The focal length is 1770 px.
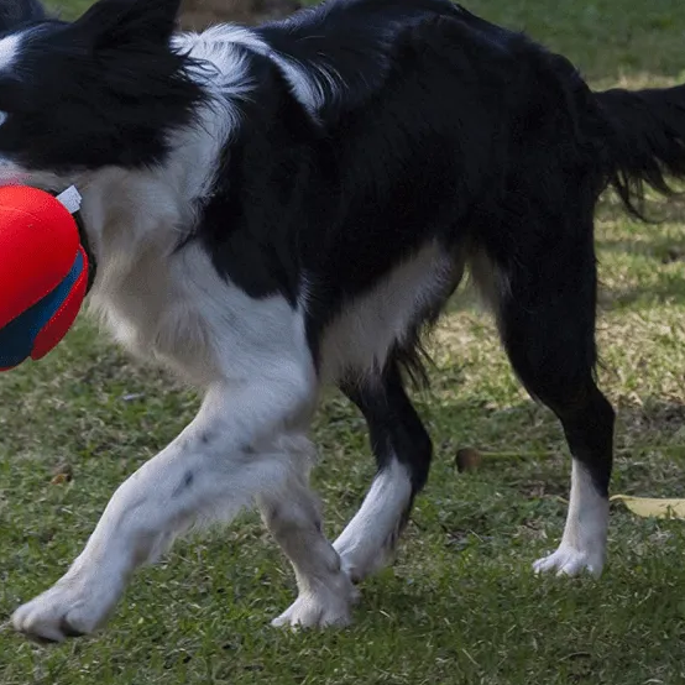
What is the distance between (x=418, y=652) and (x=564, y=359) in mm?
782

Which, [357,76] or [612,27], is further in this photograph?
[612,27]

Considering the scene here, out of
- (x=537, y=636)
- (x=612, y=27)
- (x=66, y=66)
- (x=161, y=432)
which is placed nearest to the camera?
(x=66, y=66)

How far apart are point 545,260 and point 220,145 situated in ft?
3.04

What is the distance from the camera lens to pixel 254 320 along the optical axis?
11.2 ft

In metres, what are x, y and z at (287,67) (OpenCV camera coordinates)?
(-0.11, -0.57, 3.65)

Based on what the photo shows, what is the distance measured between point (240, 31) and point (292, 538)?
1097 mm

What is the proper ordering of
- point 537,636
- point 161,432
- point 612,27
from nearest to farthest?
point 537,636 → point 161,432 → point 612,27

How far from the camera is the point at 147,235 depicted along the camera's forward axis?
3413 millimetres

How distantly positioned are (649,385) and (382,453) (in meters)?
1.39

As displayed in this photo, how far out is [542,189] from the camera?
157 inches

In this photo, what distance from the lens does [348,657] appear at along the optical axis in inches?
147

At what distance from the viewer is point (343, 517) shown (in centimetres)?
460

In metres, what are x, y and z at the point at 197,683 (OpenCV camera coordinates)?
(-0.30, 0.70, 3.64)

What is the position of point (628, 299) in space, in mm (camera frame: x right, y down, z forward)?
(976, -146, 6047)

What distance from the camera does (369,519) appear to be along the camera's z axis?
4168 mm

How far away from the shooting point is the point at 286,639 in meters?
3.83

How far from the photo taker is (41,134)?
322cm

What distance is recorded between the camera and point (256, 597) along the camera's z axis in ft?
13.5

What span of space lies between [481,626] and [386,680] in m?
0.33

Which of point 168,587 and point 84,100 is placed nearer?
point 84,100

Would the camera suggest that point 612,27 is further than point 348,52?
Yes

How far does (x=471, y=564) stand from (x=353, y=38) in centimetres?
130
